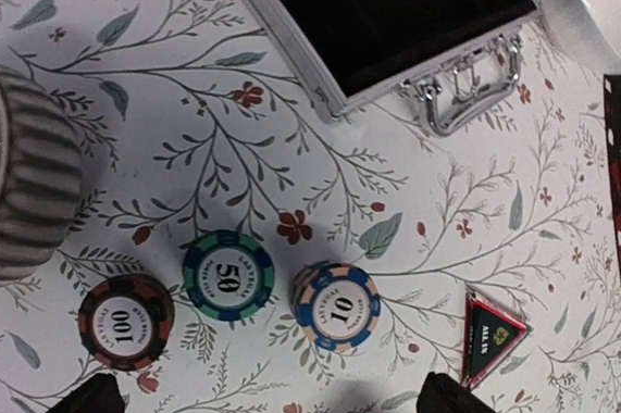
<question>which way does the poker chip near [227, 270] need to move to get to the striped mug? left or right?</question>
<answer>Left.</answer>
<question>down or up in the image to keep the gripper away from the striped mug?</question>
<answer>Down.</answer>
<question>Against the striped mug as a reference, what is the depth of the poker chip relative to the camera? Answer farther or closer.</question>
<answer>Farther.</answer>
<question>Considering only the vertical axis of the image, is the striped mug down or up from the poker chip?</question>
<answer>Up.</answer>
